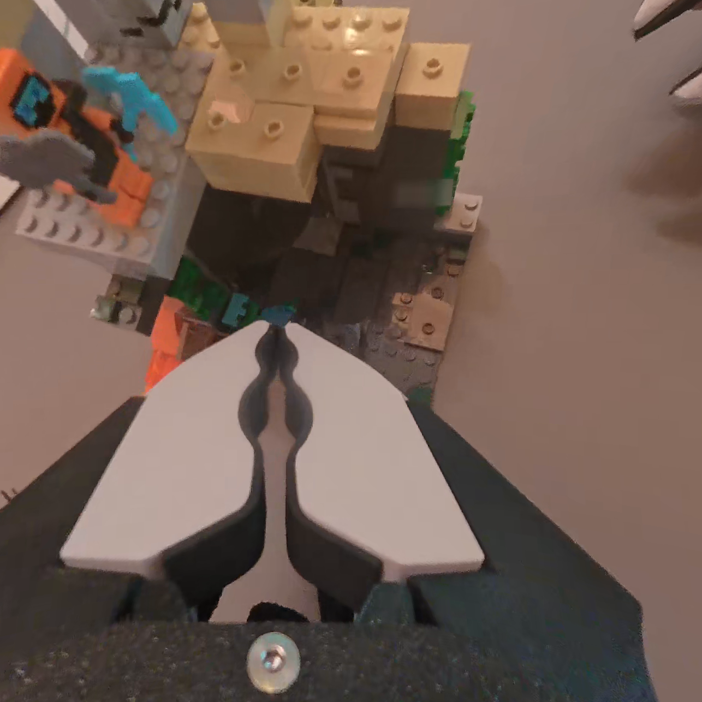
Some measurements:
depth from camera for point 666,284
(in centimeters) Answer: Somewhere near 19.6 cm.
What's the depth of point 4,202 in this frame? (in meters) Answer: 0.229 m from the camera.
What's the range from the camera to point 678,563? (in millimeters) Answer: About 175 mm.
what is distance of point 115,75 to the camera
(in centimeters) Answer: Somewhere near 8.1 cm.
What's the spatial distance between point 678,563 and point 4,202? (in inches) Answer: I get 14.2 in.
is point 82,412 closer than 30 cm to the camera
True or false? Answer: true
